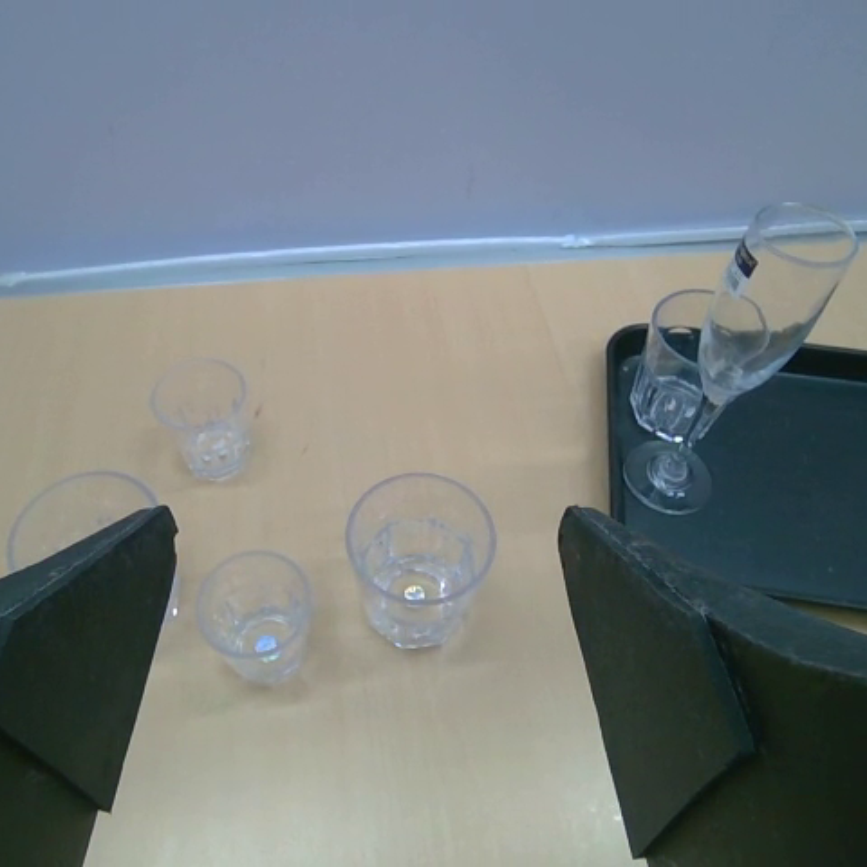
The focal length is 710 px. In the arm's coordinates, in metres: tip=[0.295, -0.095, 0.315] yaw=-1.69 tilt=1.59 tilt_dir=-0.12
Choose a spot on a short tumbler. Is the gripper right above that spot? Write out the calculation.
Short tumbler: pixel (419, 531)
Spot straight below the gripper: (376, 833)
Error right in the picture ≈ 0.026 m
Error up in the picture ≈ 0.164 m
Picture right, in the arm's axes = (cos(yaw), sin(yaw)) = (cos(-1.69), sin(-1.69)) = (-0.119, -0.993)
Picture up, in the arm's axes = (-sin(yaw), cos(yaw)) = (0.993, -0.119)
Move = error right × picture right + error up × picture up = 0.026 × (-0.119, -0.993) + 0.164 × (0.993, -0.119) = (0.160, -0.045) m
Target = tip + move = (0.295, -0.095) + (0.160, -0.045) = (0.455, -0.140) m
Distance to move = √(0.160² + (-0.045)²) = 0.166 m
Lined up (within 0.02 m)? 0.166 ≥ 0.02, so no
